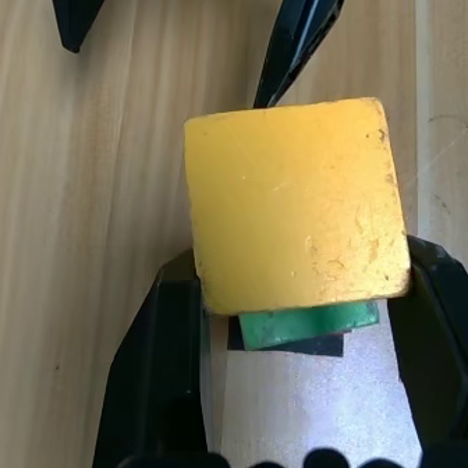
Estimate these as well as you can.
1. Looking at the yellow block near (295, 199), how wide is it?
approximately 43 millimeters
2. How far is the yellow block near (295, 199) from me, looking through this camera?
approximately 112 millimeters
